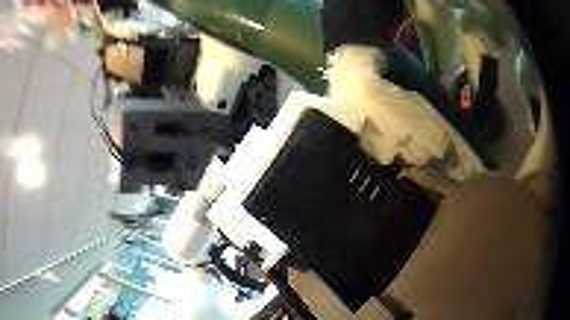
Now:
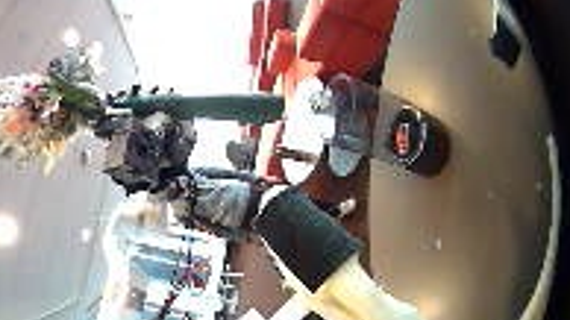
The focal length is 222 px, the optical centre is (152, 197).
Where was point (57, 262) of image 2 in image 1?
[86, 201]
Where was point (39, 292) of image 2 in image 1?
[70, 230]
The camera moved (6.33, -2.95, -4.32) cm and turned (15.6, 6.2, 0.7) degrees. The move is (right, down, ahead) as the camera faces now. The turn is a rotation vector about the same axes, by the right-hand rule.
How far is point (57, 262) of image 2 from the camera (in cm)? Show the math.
Same point in image 1: (86, 201)
Lens distortion: too large to triangulate
Estimated depth ≈ 250.3 cm
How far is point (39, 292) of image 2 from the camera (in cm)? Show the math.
Same point in image 1: (70, 230)
Lens distortion: too large to triangulate
Estimated depth ≈ 222.5 cm
